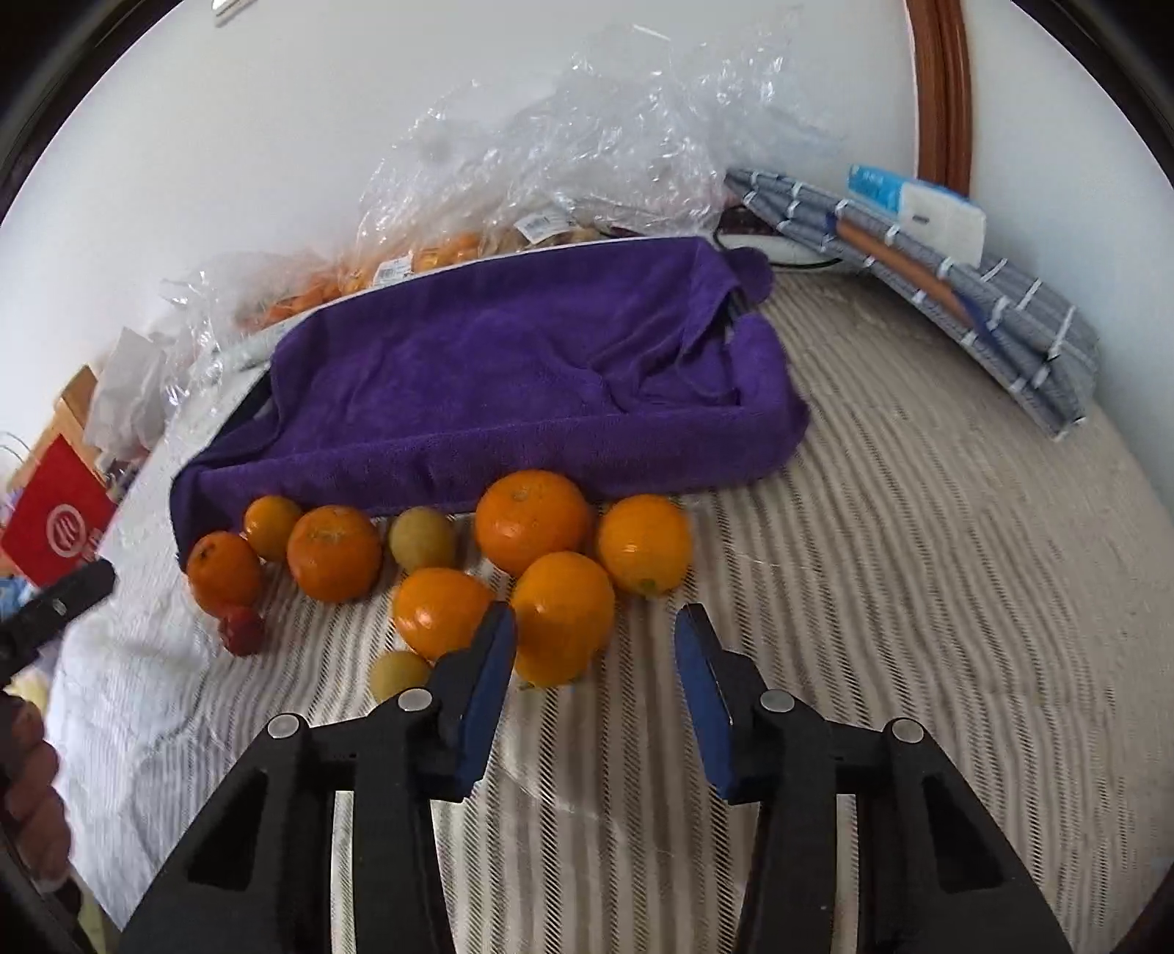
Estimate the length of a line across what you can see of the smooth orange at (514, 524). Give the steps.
Real size ≈ 3.9 cm
Opposite edges: (477, 541), (582, 495)
Size in the image = √((582 − 477)² + (541 − 495)²) = 115 px
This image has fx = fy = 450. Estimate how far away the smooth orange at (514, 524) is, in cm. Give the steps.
Distance = focal length × real size ÷ size in the image = 450 × 3.9 ÷ 115 = 15.3 cm
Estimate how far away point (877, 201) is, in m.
0.274
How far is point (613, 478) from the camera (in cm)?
16.7
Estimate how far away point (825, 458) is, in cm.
17.8
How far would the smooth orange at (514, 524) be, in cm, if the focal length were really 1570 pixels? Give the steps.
Distance = focal length × real size ÷ size in the image = 1570 × 3.9 ÷ 115 = 53.2 cm
